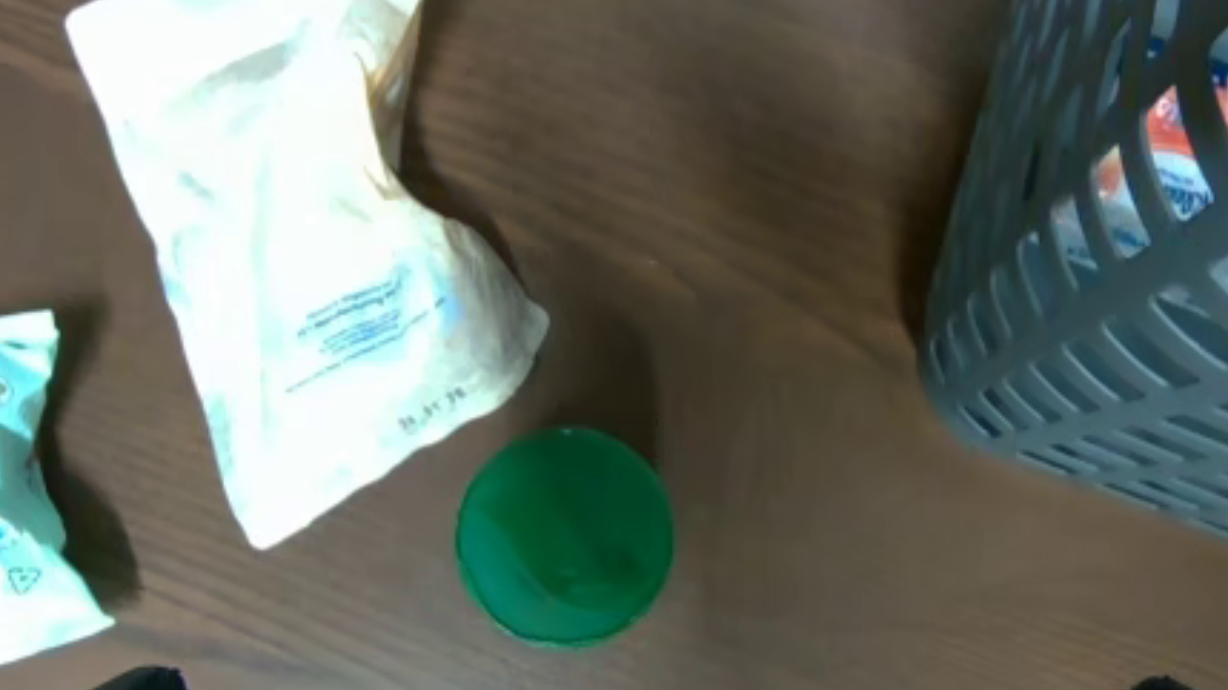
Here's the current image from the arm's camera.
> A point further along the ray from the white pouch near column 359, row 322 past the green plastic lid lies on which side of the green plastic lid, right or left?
Right.
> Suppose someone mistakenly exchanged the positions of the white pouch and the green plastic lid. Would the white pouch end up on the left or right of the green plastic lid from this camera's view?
Right.
